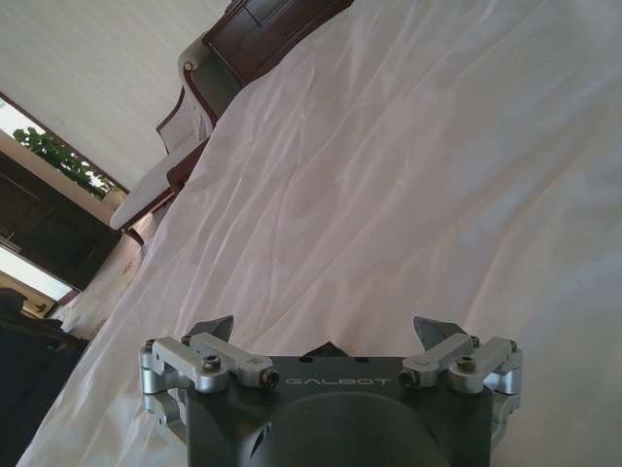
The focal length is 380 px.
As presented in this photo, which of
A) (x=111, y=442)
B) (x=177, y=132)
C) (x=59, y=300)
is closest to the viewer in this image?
(x=111, y=442)

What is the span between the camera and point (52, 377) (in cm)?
266.2

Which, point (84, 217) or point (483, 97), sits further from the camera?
point (84, 217)

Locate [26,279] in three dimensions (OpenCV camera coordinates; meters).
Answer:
(-2.942, 0.450, 3.966)

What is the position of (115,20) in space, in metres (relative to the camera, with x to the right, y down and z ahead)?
(-1.495, -1.685, 2.943)

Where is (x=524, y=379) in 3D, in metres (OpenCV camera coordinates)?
(0.118, 0.077, 0.205)

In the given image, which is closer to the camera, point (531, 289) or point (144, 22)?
point (531, 289)

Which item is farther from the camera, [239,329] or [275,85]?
[275,85]

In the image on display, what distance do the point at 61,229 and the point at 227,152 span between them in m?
3.930

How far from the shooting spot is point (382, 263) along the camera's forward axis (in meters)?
0.330

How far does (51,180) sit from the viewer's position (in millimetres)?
4210

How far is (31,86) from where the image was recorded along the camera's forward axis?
10.956ft

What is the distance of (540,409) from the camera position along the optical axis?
0.192m

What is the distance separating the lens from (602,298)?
20.6cm

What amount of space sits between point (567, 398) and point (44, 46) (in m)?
4.064

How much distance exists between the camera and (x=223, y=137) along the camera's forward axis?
1146mm

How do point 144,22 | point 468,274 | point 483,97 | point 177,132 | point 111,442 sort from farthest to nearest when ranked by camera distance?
point 177,132 → point 144,22 → point 111,442 → point 483,97 → point 468,274

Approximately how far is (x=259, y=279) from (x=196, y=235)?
29.7 centimetres

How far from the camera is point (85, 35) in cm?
303.0

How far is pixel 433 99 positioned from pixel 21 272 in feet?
15.326

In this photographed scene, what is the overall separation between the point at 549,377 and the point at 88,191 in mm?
5301

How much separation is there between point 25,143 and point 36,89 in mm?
1159

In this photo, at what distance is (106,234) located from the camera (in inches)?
174.20
